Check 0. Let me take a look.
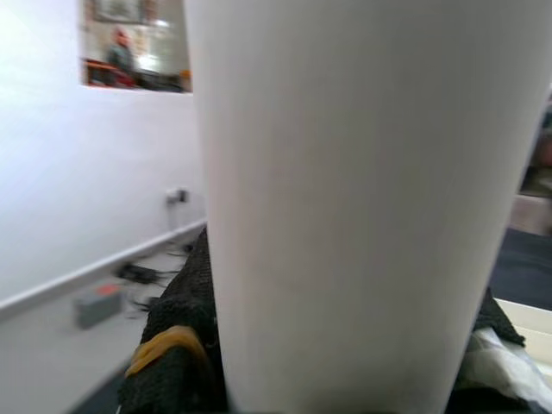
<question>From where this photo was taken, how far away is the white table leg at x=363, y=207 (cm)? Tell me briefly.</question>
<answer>5.8 cm, roughly.</answer>
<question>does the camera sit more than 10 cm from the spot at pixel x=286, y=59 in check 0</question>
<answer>no</answer>
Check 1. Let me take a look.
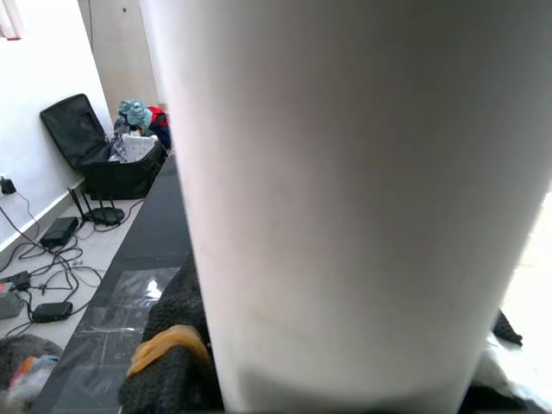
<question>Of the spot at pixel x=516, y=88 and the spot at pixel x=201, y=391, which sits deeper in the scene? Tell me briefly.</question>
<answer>The spot at pixel x=201, y=391.</answer>
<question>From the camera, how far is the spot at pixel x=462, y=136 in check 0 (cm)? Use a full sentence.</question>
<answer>The camera is 6.3 cm from the spot at pixel x=462, y=136 in check 0.</answer>
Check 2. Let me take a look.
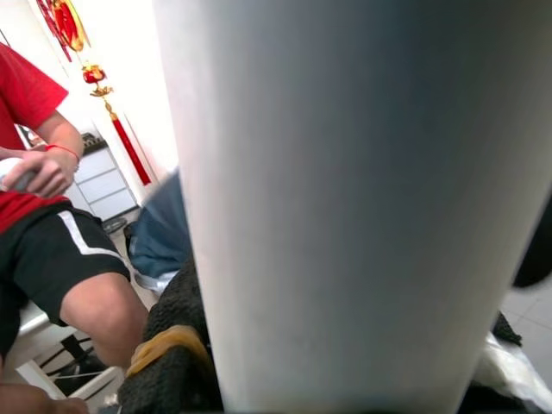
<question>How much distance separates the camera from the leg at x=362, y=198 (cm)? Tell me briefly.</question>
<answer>About 5.0 cm from the camera.</answer>
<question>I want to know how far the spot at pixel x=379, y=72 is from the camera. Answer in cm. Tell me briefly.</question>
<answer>About 4.6 cm from the camera.</answer>
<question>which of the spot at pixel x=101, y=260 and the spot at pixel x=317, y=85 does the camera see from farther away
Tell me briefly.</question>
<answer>The spot at pixel x=101, y=260.</answer>
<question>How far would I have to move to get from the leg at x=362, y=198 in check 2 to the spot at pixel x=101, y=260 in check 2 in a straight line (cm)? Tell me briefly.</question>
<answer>About 77.6 cm.</answer>
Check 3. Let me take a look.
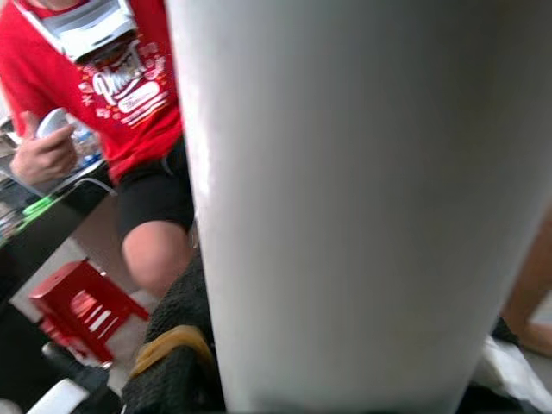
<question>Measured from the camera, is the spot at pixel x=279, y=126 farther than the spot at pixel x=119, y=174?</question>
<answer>no</answer>
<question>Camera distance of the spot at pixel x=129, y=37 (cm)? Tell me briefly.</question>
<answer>The depth is 76.5 cm.</answer>
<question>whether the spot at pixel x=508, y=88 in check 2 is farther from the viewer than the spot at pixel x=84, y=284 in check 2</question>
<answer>no</answer>
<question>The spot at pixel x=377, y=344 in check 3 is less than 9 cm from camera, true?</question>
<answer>yes</answer>
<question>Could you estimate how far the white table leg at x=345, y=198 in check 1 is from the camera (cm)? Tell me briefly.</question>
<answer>Somewhere near 3.8 cm.</answer>
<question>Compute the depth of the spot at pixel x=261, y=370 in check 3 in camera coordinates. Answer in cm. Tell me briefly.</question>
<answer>Roughly 5.8 cm from the viewpoint.</answer>
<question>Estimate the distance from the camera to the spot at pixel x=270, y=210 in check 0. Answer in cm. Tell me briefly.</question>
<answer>About 6.3 cm.</answer>
